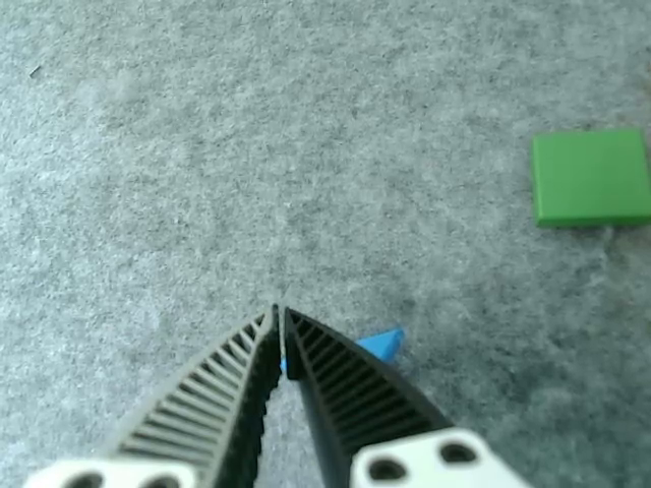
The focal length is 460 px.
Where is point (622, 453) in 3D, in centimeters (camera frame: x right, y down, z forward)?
(9.2, 6.4, 14.0)

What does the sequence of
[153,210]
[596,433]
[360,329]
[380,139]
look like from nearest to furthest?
1. [596,433]
2. [360,329]
3. [380,139]
4. [153,210]

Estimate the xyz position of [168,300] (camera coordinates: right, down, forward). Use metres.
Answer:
(-0.069, 0.024, 0.205)

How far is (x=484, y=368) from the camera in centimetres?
15.9

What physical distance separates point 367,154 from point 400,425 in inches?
5.33

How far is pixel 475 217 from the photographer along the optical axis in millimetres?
176

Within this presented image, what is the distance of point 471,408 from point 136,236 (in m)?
0.17

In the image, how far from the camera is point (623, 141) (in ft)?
0.53

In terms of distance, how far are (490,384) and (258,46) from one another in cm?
19.4

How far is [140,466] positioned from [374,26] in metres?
0.21

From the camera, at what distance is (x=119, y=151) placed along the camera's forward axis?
243mm

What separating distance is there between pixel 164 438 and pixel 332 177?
0.451 ft

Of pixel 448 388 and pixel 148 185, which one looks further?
pixel 148 185

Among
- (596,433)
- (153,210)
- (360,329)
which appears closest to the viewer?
(596,433)

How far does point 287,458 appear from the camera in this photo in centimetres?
16.8

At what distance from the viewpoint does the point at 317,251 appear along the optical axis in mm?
190

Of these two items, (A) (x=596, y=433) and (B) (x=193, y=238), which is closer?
(A) (x=596, y=433)

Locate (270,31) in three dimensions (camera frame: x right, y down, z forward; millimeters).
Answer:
(-28, -112, 240)

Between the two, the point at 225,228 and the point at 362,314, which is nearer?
the point at 362,314

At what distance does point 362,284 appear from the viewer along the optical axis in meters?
0.18

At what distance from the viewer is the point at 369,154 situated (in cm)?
19.8

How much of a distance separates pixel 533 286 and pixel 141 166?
19.0cm

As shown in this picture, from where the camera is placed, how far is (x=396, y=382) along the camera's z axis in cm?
9.4
